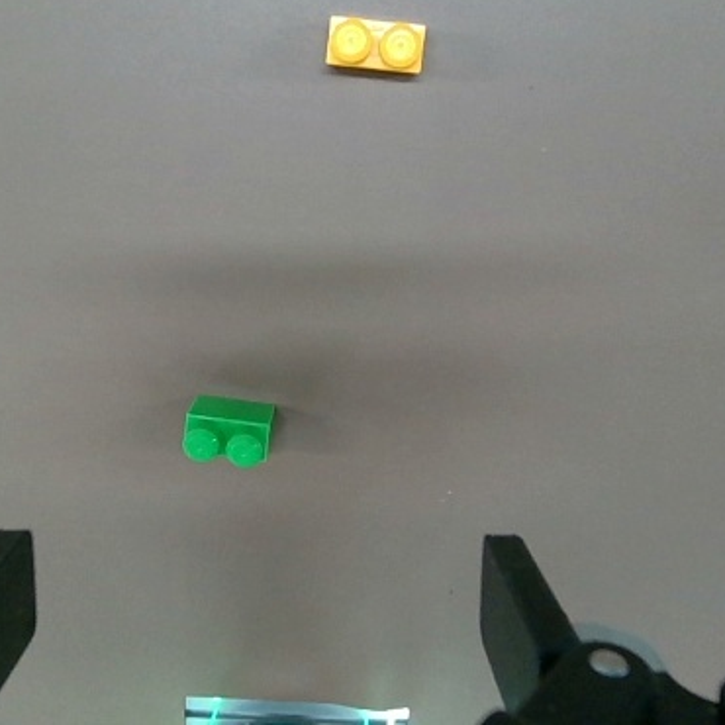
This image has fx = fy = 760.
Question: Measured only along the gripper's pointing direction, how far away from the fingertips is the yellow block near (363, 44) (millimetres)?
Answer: 350 mm.

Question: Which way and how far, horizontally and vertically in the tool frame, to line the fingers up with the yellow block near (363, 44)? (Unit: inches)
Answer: 1.8 in right, 6.9 in up.

